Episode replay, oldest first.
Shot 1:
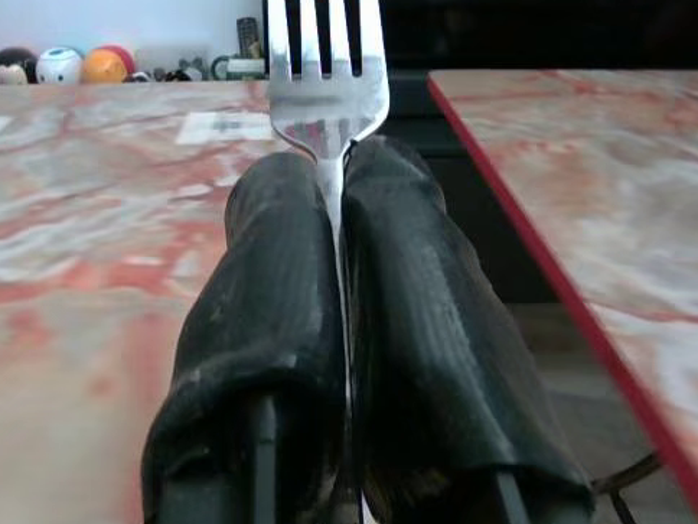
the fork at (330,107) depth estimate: 10.9 centimeters
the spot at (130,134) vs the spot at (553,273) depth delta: 21.7 centimeters
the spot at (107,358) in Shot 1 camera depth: 30.9 centimeters
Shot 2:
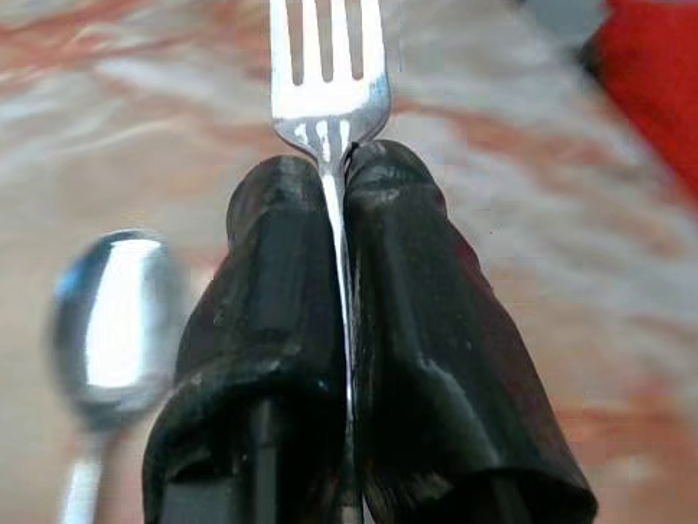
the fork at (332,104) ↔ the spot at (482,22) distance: 26.6 centimeters
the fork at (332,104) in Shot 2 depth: 11.0 centimeters
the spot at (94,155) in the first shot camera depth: 56.0 centimeters
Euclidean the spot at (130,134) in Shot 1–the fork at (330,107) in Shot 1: 56.9 centimeters
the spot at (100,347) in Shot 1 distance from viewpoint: 31.6 centimeters
